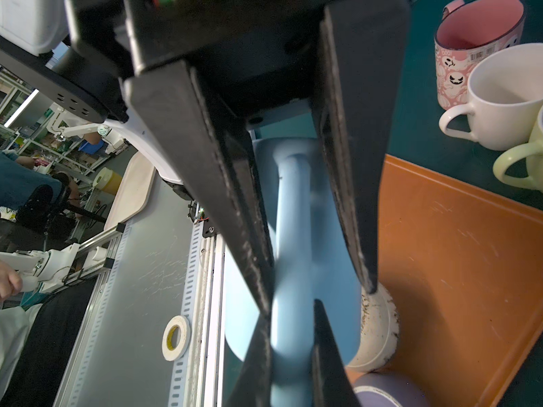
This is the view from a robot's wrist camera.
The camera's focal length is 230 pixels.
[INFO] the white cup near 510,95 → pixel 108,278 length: 101.2 centimeters
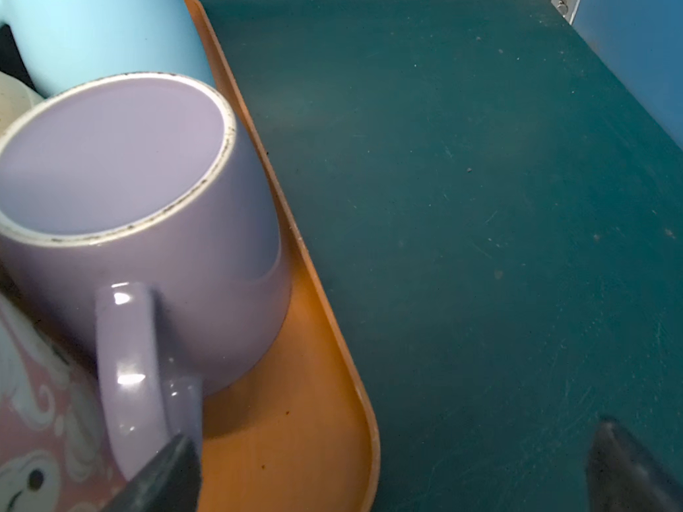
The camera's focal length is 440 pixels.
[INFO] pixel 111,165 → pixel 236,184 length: 4.6 centimeters
